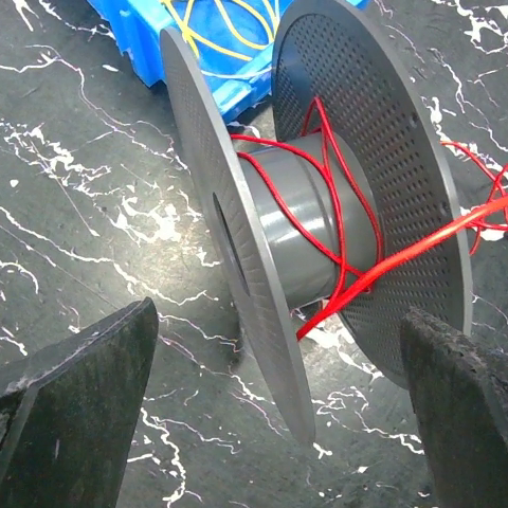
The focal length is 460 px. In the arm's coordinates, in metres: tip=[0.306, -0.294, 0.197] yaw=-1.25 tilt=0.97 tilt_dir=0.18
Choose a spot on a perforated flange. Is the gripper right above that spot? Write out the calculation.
Perforated flange: pixel (334, 64)
Going straight down, the gripper lands at: (274, 312)
Offset right in the image ≈ 0.029 m
Offset up in the image ≈ 0.098 m
Image right, in the arm's axes = (cos(yaw), sin(yaw)) = (cos(-1.25), sin(-1.25)) = (0.315, -0.949)
Image up, in the arm's axes = (-sin(yaw), cos(yaw)) = (0.949, 0.315)
Move = offset right × image right + offset up × image up = 0.029 × (0.315, -0.949) + 0.098 × (0.949, 0.315) = (0.102, 0.003) m
Goal = tip + move = (0.306, -0.294) + (0.102, 0.003) = (0.408, -0.291) m
Length of the move = √(0.102² + 0.003²) = 0.102 m
Lined up (within 0.02 m)? 0.102 ≥ 0.02, so no
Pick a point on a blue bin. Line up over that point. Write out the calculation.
Blue bin: pixel (238, 79)
Going straight down, the gripper lands at: (274, 312)
Offset right in the image ≈ 0.000 m
Offset up in the image ≈ 0.135 m
Image right, in the arm's axes = (cos(yaw), sin(yaw)) = (cos(-1.25), sin(-1.25)) = (0.315, -0.949)
Image up, in the arm's axes = (-sin(yaw), cos(yaw)) = (0.949, 0.315)
Move = offset right × image right + offset up × image up = 0.000 × (0.315, -0.949) + 0.135 × (0.949, 0.315) = (0.128, 0.043) m
Goal = tip + move = (0.306, -0.294) + (0.128, 0.043) = (0.434, -0.251) m
Length of the move = √(0.128² + 0.043²) = 0.135 m
Lined up to begin with (within 0.02 m)? 0.135 ≥ 0.02, so no
